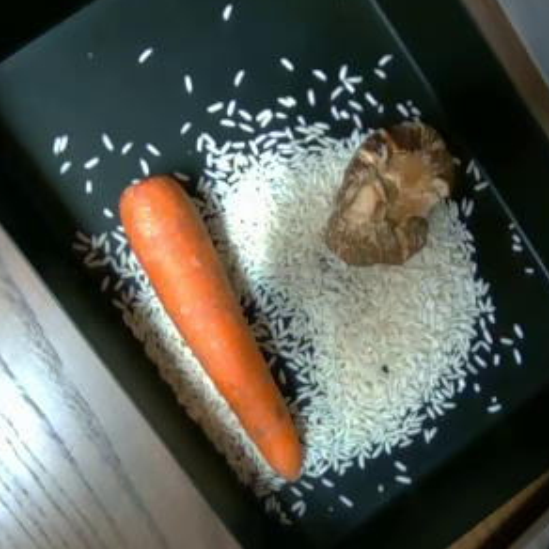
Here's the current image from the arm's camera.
Input: Give the true size of the carrot @ (164, 224) along its longest axis. Use centimeters. Format: JSON
Output: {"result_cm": 13.2}
Input: will need to grip the carrot @ (164, 224), how wide is it
Use centimeters. Format: JSON
Output: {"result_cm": 2.3}
Input: What's the range from the camera to the black tray @ (21, 74)? Use centimeters. Format: JSON
Output: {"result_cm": 24.5}
